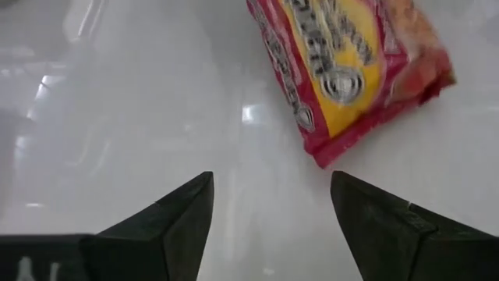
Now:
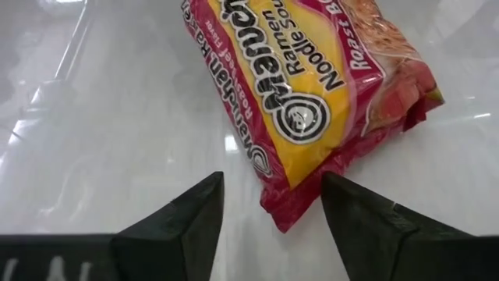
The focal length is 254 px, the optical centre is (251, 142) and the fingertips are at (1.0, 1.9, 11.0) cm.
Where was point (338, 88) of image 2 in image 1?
[372, 65]
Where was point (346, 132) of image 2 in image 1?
[374, 100]
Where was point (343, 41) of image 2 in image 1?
[380, 27]
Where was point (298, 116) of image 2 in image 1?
[339, 84]
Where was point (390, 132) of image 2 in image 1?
[407, 105]
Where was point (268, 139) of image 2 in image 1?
[315, 100]
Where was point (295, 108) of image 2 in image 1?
[337, 77]
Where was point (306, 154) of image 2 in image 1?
[343, 114]
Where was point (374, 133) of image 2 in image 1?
[395, 105]
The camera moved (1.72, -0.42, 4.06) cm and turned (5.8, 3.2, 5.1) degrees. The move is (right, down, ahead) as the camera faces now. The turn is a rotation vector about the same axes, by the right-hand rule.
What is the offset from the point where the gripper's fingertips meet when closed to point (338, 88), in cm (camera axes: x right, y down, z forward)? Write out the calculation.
Same point in image 1: (372, 65)
Lens distortion: small
Without the rotation = (372, 65) rotated by (-5.8, -3.2, -5.1) degrees = (346, 85)
Parallax in x = 346 − 338 = 8 px, too small to triangulate
Depth by eye ≈ 10.4 cm
Right of the camera = (x − centre x) × depth / focal length = (338 − 251) × 10.4 / 254 = 3.6 cm
Down from the camera = (y − centre y) × depth / focal length = (88 − 142) × 10.4 / 254 = -2.2 cm
From the fingertips = (right, down, depth) − fingertips = (3.6, -2.2, 10.4) − (1.0, 1.9, 11.0) = (2.6, -4.1, -0.6) cm
Between the fingers? no
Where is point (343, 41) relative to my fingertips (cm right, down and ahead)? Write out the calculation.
Same point in image 1: (380, 27)
Lens distortion: small
Without the rotation = (380, 27) rotated by (-5.8, -3.2, -5.1) degrees = (349, 50)
Parallax in y = 50 − 41 = 9 px, too small to triangulate
Depth by eye ≈ 11.6 cm
Right of the camera = (x − centre x) × depth / focal length = (343 − 251) × 11.6 / 254 = 4.2 cm
Down from the camera = (y − centre y) × depth / focal length = (41 − 142) × 11.6 / 254 = -4.6 cm
From the fingertips = (right, down, depth) − fingertips = (4.2, -4.6, 11.6) − (1.0, 1.9, 11.0) = (3.2, -6.5, 0.6) cm
Between the fingers? no
